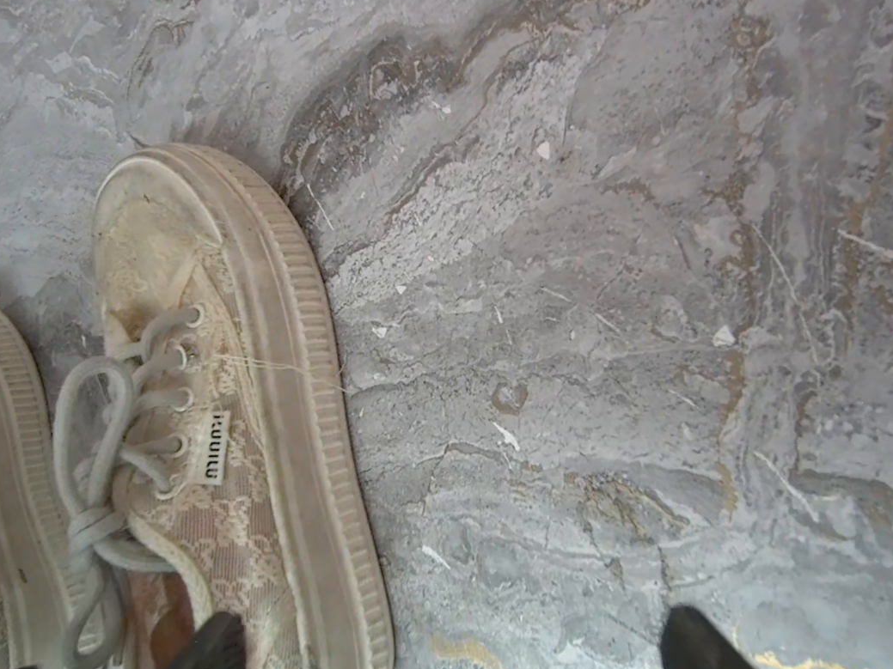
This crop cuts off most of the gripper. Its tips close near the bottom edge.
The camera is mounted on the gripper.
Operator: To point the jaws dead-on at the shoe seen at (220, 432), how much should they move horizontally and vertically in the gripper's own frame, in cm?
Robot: left 8.8, then down 4.2
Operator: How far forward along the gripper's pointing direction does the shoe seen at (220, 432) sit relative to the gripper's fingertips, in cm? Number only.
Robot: 10.8
